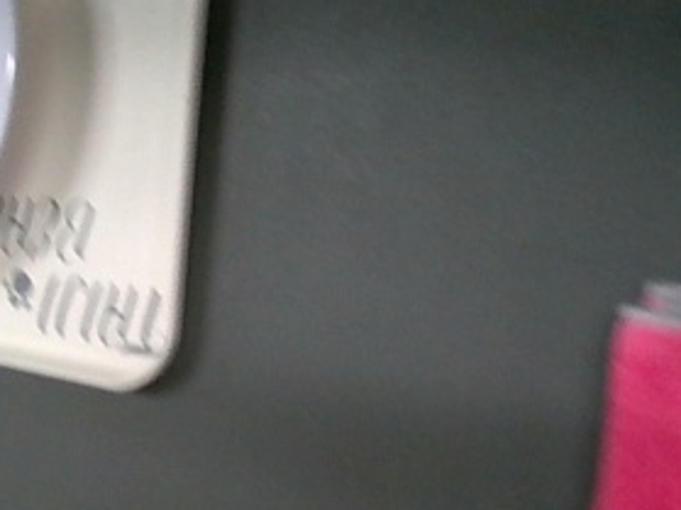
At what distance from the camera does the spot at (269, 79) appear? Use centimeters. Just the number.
41.9

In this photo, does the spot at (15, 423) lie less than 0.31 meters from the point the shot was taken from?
Nope

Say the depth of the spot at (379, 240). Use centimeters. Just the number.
39.1

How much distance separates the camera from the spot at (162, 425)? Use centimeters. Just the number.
43.8

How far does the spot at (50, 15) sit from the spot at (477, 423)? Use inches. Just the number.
11.4

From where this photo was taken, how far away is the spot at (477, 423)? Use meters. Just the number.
0.368

